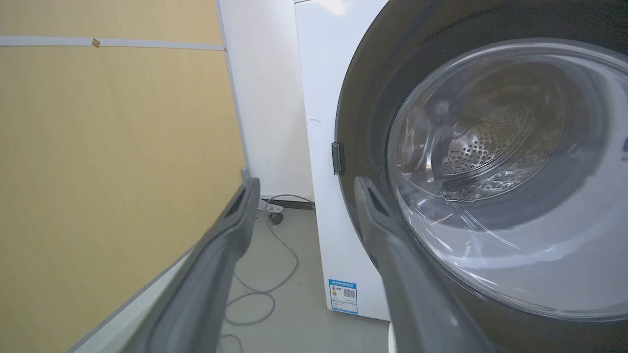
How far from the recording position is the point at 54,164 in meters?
0.518

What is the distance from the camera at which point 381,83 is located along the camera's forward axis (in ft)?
1.237

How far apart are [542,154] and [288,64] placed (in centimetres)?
85.6

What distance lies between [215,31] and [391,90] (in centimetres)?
87.7

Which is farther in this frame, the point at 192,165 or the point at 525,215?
the point at 192,165

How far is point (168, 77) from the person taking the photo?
2.541 feet

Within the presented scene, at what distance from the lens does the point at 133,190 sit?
0.704 m

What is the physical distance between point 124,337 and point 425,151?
0.954 meters

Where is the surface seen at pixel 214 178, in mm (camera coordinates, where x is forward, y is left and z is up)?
(1022, 411, -35)

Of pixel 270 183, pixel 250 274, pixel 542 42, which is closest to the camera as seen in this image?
pixel 542 42

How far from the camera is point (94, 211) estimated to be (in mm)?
607

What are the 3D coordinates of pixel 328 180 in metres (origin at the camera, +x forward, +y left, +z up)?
(0.493, -0.036, -0.020)

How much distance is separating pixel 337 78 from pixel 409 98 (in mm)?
127

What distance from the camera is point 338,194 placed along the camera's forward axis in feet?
1.640

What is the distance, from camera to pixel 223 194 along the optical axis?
1081 millimetres

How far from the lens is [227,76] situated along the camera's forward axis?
103.3 centimetres

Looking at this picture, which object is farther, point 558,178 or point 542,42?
point 558,178
